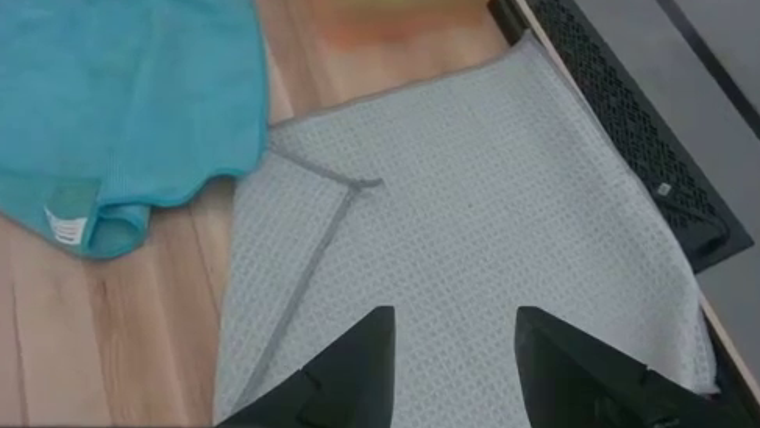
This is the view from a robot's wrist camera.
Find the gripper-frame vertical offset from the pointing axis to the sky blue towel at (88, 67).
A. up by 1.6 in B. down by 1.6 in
A. up by 1.6 in

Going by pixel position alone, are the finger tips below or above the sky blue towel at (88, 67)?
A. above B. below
B. below

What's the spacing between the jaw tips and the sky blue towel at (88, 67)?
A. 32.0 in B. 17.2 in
B. 17.2 in

